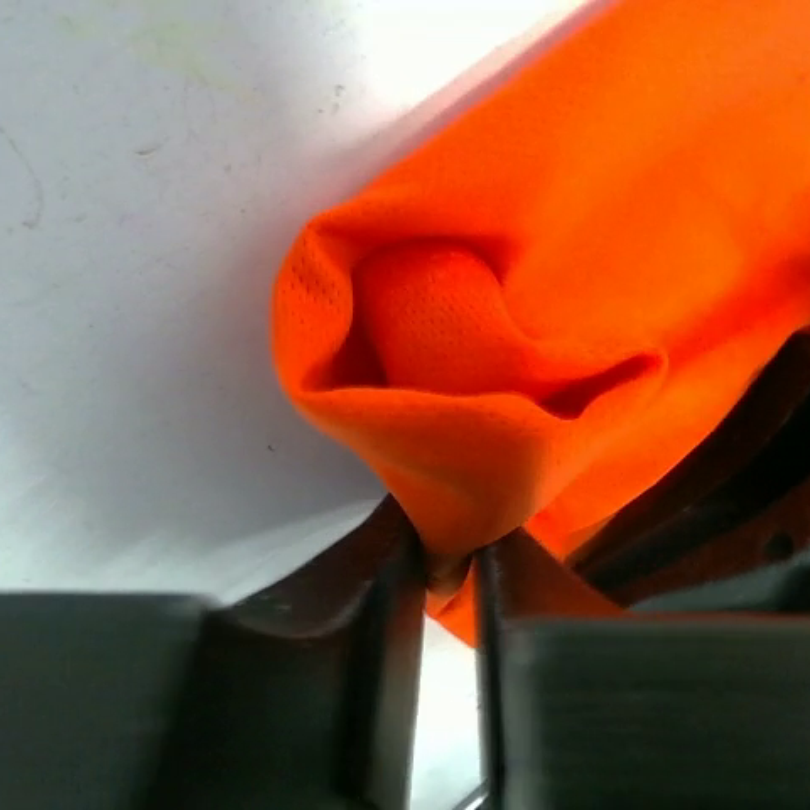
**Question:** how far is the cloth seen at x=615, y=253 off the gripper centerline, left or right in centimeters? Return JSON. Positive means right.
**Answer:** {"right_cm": 3.3}

